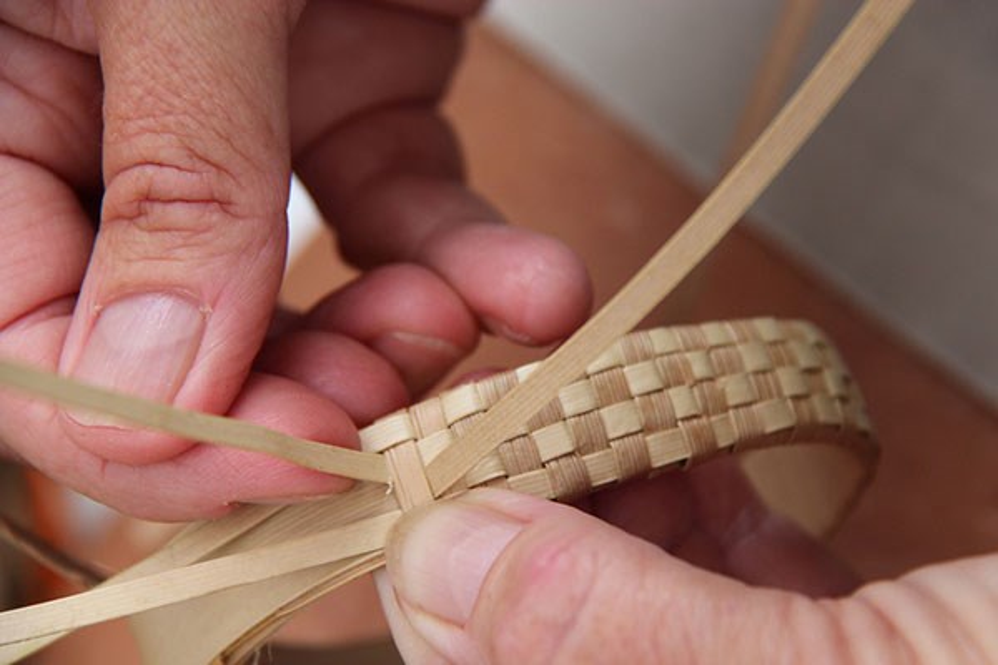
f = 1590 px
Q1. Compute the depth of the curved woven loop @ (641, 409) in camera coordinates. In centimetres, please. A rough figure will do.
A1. 20 cm.

